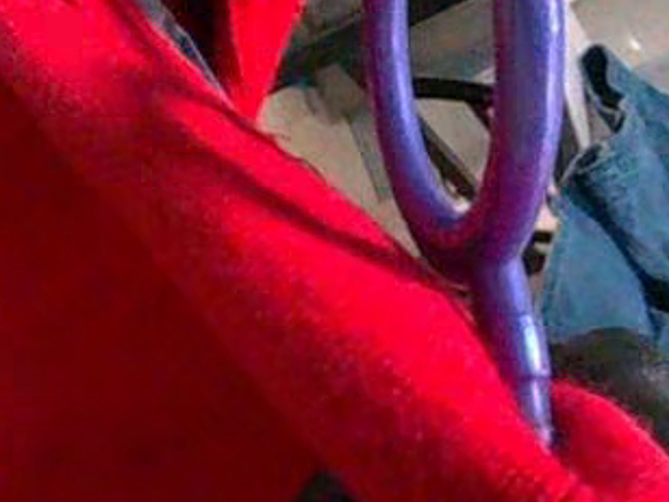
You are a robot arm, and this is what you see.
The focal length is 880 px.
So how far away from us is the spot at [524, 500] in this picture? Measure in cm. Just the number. 5.3
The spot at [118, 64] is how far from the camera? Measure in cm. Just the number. 8.5
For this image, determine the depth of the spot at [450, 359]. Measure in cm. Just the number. 5.9
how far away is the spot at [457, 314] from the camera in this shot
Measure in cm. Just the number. 6.4
